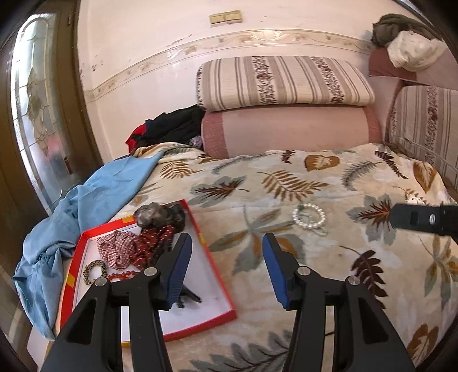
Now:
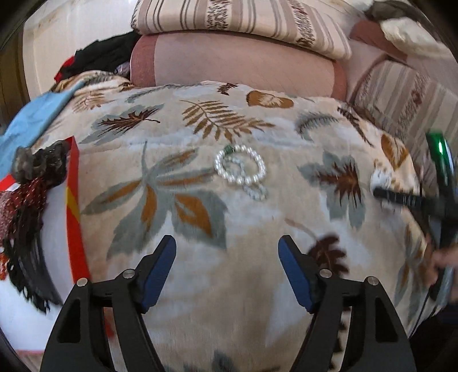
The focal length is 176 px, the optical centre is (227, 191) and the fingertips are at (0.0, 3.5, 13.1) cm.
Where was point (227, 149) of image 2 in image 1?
[299, 207]
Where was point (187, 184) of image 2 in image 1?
[279, 231]
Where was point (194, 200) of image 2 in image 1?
[284, 240]
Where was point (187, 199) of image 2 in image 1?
[280, 239]
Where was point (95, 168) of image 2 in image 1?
[209, 223]
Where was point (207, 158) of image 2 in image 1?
[288, 214]
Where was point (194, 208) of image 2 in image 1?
[285, 244]
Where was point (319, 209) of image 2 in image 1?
[361, 236]
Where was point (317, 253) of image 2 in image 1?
[360, 263]
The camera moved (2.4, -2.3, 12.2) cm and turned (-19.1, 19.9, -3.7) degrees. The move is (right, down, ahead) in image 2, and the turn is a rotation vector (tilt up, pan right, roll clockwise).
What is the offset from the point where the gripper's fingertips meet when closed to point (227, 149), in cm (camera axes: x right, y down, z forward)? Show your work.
Same point in image 1: (299, 207)
Lens distortion: small
Corrected for the turn = (299, 207) rotated by (19.1, -19.9, 3.7) degrees = (235, 150)
Disparity in x = 235 - 227 = 8 px, too small to triangulate
Depth by eye ≈ 23.2 cm
Right of the camera ≈ 0.0 cm
Down from the camera ≈ -5.7 cm
Offset = (right, down, depth) - fingertips = (0.0, -5.7, 23.2) - (0.0, 3.5, 13.1) = (0.0, -9.2, 10.1) cm
Between the fingers? no
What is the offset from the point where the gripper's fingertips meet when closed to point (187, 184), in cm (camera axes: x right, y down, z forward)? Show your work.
Same point in image 1: (279, 231)
Lens distortion: too large to triangulate
Depth by eye ≈ 18.7 cm
Right of the camera = (x - centre x) × depth / focal length = (187 - 227) × 18.7 / 176 = -4.2 cm
Down from the camera = (y - centre y) × depth / focal length = (184 - 191) × 18.7 / 176 = -0.7 cm
Offset = (right, down, depth) - fingertips = (-4.2, -0.7, 18.7) - (0.0, 3.5, 13.1) = (-4.2, -4.2, 5.6) cm
Between the fingers? no
